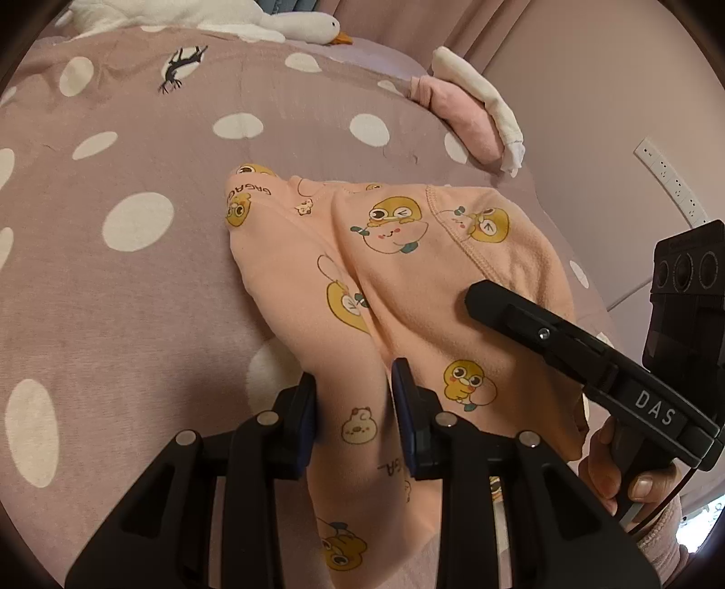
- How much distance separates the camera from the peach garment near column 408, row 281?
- That's 141 millimeters.
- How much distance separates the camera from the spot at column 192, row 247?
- That's 174 millimeters.
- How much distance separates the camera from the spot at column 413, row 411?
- That's 82 millimeters.
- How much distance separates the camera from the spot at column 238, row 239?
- That's 137 millimeters.
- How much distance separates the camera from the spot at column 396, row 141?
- That's 396 millimeters.
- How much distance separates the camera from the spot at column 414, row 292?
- That's 138 millimeters.
